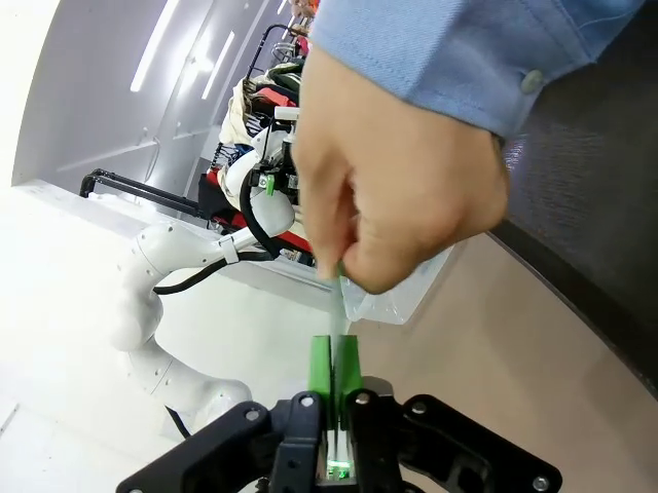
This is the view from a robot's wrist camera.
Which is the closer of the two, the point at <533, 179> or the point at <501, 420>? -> point at <501, 420>
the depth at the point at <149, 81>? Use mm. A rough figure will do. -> 2864
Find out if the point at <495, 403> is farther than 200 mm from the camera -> yes
